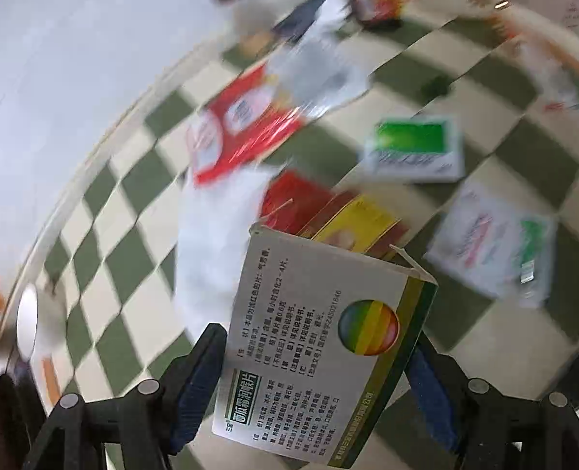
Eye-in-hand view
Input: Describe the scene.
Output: A dark gripper holds a pale box with printed text and a round rainbow-coloured mark close to the camera. Below it, several small packets in red, white, green and yellow lie scattered on a green-and-cream checkered surface. The background is blurry, with a pale curved edge at the upper left.
Input: Is the yellow-and-red box located at (349, 219) further away from the camera than the red packet located at (237, 127)? (yes/no)
Output: No.
Input: Kindly provide the distance between the point at (328, 211) and the white-and-green sachet located at (494, 243).
Output: About 12.8 centimeters.
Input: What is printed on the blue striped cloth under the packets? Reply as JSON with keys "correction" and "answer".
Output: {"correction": "The surface under the packets is not blue striped; it has a green-and-cream checkered pattern.", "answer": "green and cream checks"}
Input: Tell me the distance from the viewpoint to the green-and-cream checked tablecloth located at (478, 83).
Output: About 23.2 centimeters.
